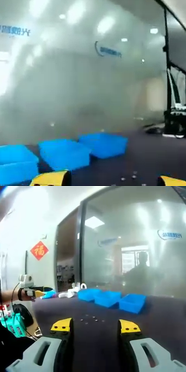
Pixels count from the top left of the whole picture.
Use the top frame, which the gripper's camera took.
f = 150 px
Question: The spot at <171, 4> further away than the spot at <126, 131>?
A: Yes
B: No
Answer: A

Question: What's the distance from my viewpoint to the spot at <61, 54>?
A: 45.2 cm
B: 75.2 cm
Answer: B

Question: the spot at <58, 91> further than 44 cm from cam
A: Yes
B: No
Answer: A

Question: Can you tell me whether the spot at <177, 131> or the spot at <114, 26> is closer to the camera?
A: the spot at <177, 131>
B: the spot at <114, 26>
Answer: A

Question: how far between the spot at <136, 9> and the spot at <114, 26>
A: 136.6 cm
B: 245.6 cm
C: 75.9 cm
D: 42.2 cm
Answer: D

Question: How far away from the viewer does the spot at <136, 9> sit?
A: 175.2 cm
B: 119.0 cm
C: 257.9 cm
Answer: B

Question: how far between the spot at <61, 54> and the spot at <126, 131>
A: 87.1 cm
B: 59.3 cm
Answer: B

